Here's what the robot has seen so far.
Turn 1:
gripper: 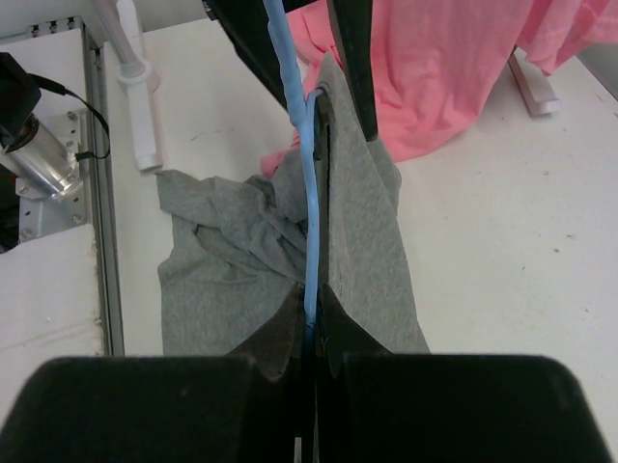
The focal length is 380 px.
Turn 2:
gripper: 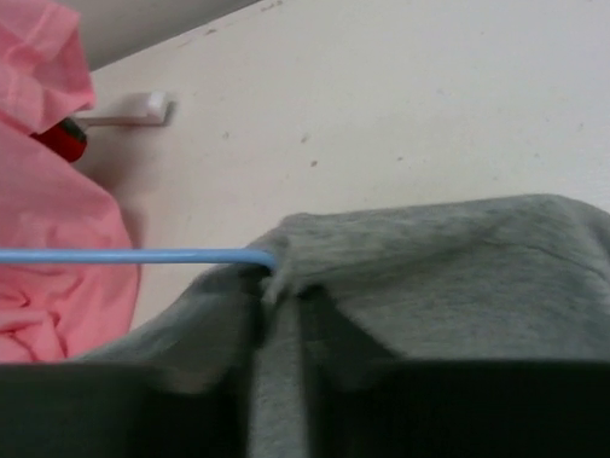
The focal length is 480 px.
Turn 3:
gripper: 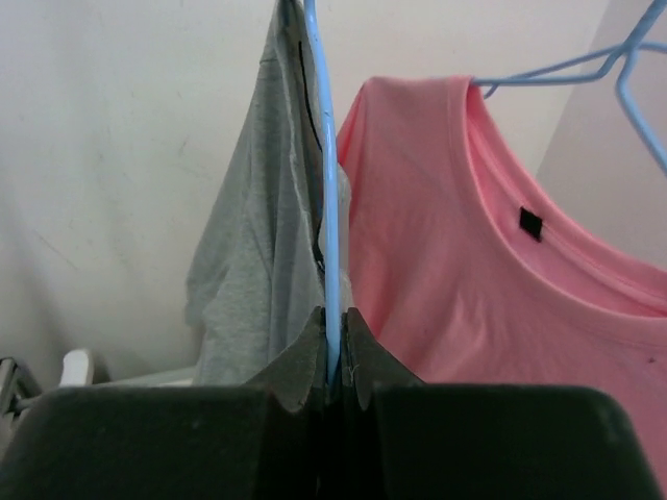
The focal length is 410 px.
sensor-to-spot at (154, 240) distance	52 cm
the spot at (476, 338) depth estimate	29 cm
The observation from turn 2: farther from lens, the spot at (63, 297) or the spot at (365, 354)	the spot at (63, 297)
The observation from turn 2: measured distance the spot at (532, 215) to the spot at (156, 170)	36 cm
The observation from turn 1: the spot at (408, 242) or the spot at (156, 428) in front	the spot at (156, 428)
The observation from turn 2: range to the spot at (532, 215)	22 cm
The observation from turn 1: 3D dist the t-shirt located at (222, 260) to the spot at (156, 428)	40 cm
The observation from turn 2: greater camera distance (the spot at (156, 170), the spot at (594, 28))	the spot at (156, 170)
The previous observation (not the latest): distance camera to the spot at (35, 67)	34 cm
